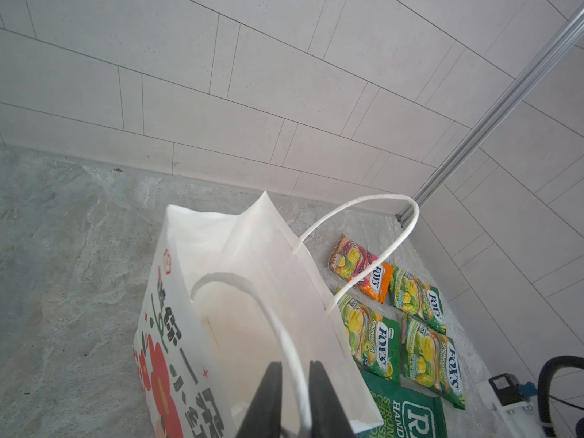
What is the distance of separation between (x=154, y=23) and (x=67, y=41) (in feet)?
0.50

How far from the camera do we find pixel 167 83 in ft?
1.71

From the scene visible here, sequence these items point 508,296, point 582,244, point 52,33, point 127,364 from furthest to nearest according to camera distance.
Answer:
point 508,296 → point 582,244 → point 52,33 → point 127,364

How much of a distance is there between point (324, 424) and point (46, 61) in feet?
2.24

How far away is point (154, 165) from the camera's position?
62.9cm

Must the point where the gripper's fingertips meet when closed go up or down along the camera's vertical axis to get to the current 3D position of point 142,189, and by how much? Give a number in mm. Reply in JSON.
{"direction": "up", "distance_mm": 114}

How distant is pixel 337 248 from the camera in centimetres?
63.8

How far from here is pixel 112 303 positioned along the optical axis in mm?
377

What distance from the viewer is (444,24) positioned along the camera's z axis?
0.55m

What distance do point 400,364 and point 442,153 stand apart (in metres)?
0.62

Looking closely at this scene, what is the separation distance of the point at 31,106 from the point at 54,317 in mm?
414

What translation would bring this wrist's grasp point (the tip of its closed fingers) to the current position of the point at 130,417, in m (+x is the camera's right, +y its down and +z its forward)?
(-0.203, 0.178, 0.205)

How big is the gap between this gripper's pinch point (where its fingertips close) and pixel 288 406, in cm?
2.6

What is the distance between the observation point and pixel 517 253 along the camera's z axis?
2.024 feet

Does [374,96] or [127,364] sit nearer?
[127,364]

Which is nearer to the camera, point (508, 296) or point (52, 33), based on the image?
point (52, 33)

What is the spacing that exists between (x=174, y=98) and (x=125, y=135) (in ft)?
0.48

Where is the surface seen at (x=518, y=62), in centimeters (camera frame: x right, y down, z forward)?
(57.5, -37.0, 63.4)

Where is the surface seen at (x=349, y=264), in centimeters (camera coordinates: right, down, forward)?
(14.6, 11.2, 61.5)

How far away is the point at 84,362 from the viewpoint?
317 millimetres

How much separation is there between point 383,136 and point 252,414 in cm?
74.3

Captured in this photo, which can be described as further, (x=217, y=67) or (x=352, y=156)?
(x=352, y=156)

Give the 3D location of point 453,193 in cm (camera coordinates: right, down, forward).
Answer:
(52.6, -7.5, 79.1)

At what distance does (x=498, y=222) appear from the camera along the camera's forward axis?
0.67 m

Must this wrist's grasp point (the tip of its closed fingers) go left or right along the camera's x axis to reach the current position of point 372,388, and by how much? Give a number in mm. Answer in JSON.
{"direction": "right", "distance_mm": 149}

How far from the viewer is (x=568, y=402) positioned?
501 millimetres

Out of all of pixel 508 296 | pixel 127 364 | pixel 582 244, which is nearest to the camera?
pixel 127 364
